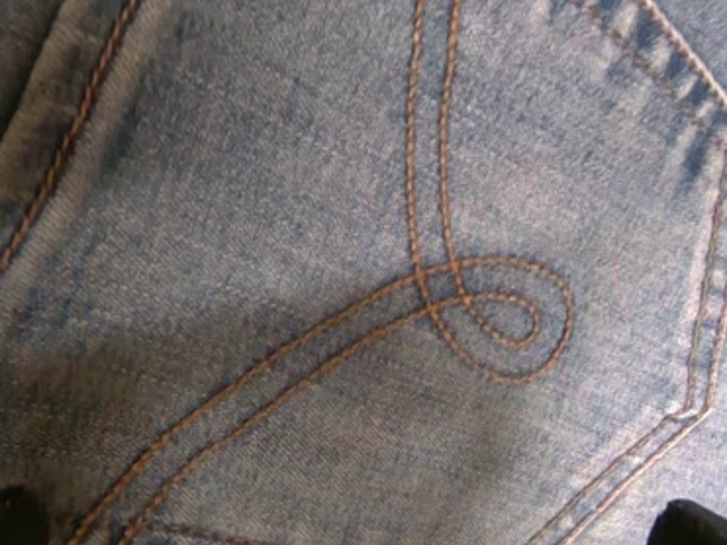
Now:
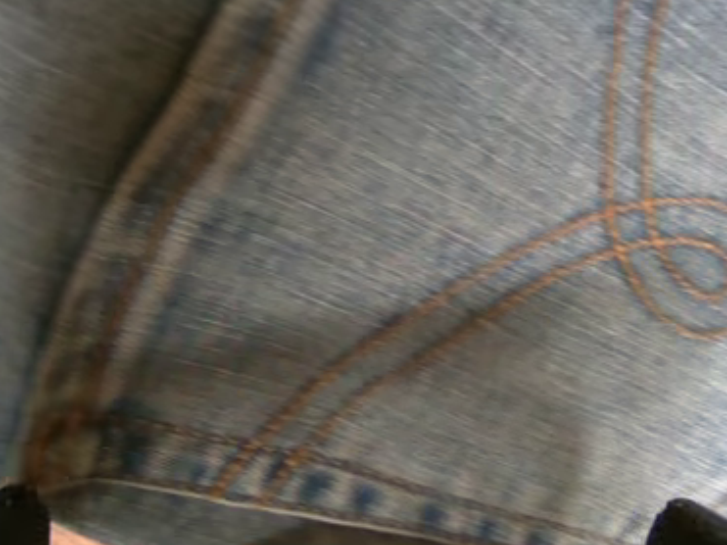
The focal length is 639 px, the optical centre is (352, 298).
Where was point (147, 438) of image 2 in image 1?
out of view
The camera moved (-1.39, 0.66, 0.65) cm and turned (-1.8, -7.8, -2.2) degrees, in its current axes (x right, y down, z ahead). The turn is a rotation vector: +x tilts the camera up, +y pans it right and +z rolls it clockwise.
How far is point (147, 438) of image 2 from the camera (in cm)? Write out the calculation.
Match in image 1: out of view, so can't triangulate
Estimated depth ≈ 13.0 cm
